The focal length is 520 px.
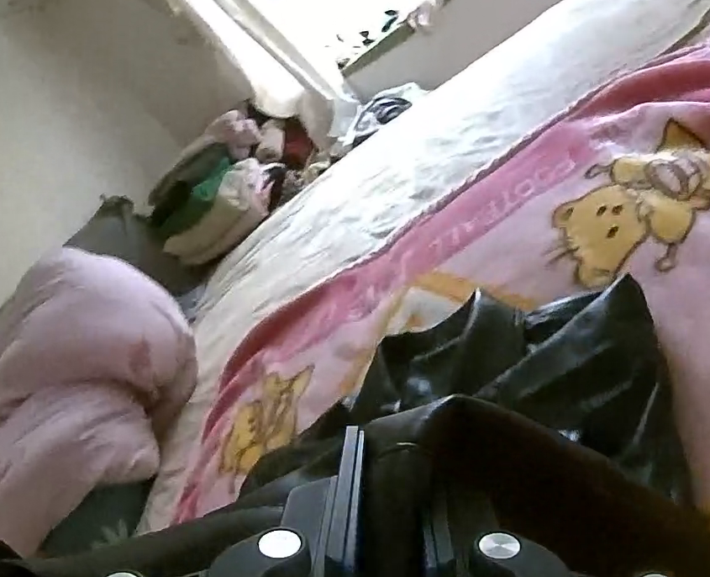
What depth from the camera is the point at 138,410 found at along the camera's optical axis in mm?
1013

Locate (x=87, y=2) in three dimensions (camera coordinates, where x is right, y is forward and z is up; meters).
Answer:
(-1.780, 2.688, 1.896)

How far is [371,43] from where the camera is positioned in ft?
8.981

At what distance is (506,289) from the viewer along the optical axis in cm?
51.3

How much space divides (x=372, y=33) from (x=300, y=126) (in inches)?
29.41

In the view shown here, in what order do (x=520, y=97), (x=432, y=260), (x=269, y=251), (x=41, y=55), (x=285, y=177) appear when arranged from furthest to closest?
(x=41, y=55), (x=285, y=177), (x=269, y=251), (x=520, y=97), (x=432, y=260)

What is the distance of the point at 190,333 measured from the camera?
3.852 ft

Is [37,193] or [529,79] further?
[37,193]

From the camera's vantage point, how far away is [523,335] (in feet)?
1.359

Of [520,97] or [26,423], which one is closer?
[26,423]

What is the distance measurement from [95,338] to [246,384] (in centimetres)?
34.9

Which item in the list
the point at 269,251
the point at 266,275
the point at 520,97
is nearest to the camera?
the point at 520,97

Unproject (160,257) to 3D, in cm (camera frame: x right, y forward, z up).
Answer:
(-90.3, 228.2, 14.9)

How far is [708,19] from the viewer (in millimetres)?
593

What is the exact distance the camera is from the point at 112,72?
295.1 cm

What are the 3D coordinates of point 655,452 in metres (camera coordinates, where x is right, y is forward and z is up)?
(0.163, 0.236, -0.088)

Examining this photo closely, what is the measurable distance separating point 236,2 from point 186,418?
233.0cm

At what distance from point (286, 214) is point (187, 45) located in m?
1.628

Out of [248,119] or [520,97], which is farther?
[248,119]

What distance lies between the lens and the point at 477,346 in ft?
1.434

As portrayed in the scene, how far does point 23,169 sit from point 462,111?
244.2 centimetres

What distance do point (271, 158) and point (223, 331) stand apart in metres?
1.305

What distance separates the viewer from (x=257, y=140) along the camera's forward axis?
2447 mm
